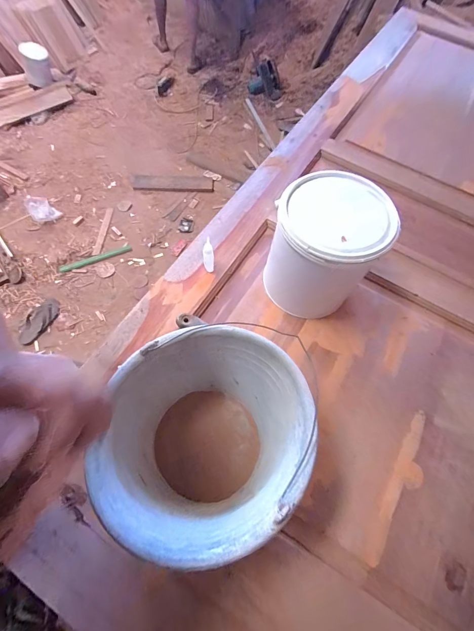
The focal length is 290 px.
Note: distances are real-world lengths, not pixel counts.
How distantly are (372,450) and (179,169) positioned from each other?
2.144 meters

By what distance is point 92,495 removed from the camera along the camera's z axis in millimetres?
286

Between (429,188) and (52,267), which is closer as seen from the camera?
(429,188)

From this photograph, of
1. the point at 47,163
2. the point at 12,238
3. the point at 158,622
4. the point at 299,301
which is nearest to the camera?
the point at 158,622

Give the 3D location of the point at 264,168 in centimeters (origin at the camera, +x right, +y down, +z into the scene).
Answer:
(7.0, -38.0, 75.5)

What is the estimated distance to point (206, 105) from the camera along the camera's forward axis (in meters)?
2.412

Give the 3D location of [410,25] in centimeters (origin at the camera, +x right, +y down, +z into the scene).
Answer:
(68.9, -115.3, 116.3)

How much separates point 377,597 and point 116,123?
9.319 ft

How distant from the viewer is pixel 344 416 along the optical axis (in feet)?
1.636

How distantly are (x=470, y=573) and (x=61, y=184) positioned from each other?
256.5 cm

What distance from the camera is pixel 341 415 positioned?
499mm

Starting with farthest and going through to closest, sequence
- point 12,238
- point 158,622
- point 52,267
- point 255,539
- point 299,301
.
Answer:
point 12,238, point 52,267, point 299,301, point 158,622, point 255,539

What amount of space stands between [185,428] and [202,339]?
161mm

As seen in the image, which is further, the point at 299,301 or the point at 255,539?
the point at 299,301

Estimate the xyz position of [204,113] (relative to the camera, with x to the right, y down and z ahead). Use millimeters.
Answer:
(-261, -1618, 2348)

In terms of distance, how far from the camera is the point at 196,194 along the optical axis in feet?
6.409

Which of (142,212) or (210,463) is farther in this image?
(142,212)

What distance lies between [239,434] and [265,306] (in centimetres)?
24.6

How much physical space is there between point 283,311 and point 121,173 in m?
1.961

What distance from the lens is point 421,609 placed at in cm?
40.0

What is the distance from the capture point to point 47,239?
179.2cm

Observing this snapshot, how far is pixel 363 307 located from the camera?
0.586m

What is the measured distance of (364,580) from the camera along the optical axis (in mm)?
407
